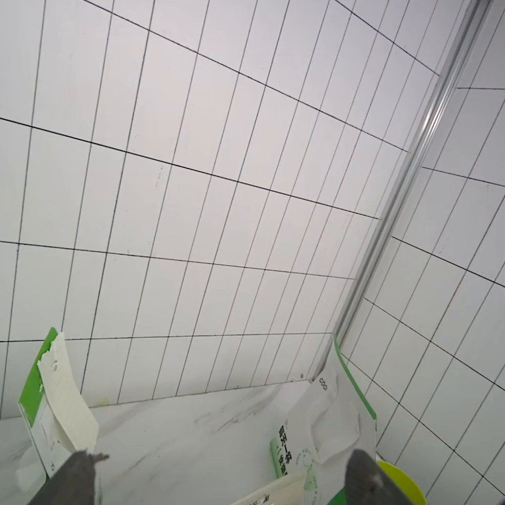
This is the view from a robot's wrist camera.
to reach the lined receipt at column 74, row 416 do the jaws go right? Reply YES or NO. NO
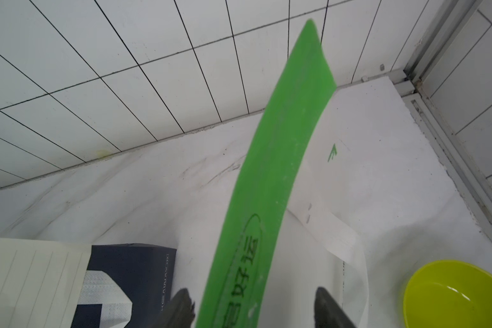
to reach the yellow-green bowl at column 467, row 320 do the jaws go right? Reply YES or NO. YES
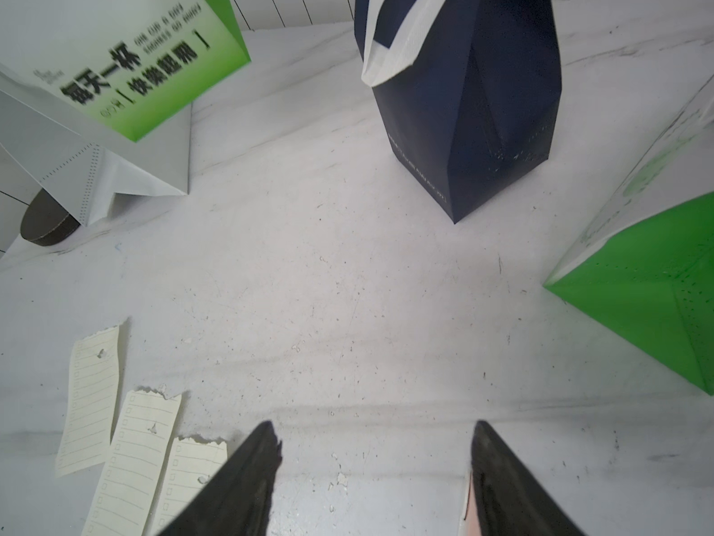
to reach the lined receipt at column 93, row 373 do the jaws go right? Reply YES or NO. NO
